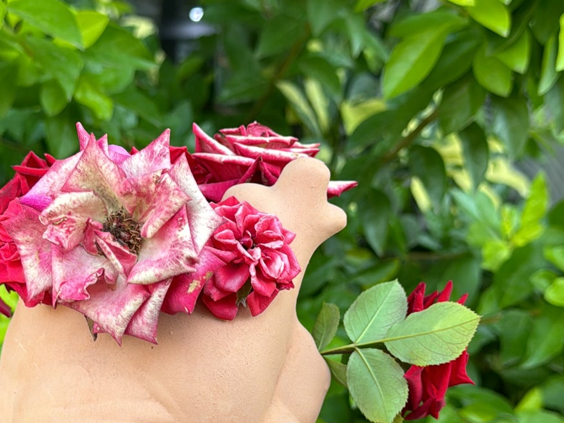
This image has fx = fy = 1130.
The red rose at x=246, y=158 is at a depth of 42.4 centimeters.
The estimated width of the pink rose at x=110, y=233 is 6.6 centimeters.
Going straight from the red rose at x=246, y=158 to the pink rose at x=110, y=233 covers 7.5 centimeters.
